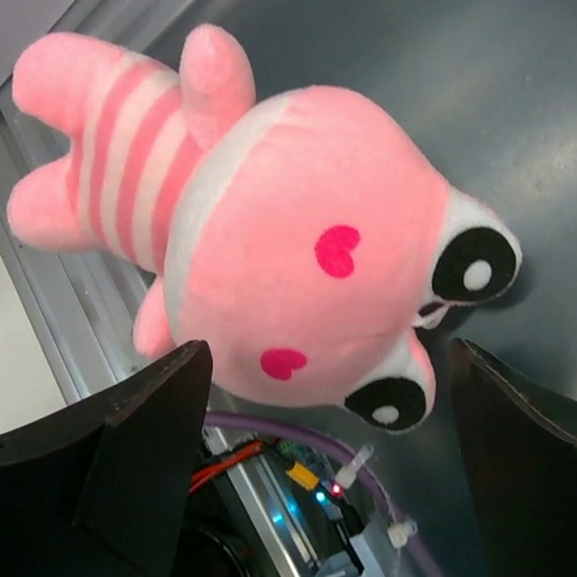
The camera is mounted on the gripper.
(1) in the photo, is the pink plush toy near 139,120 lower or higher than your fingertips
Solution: higher
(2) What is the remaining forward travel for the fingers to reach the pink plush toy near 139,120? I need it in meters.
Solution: 0.081
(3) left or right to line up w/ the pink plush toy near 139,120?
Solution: left
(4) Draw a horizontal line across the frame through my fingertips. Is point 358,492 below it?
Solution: yes
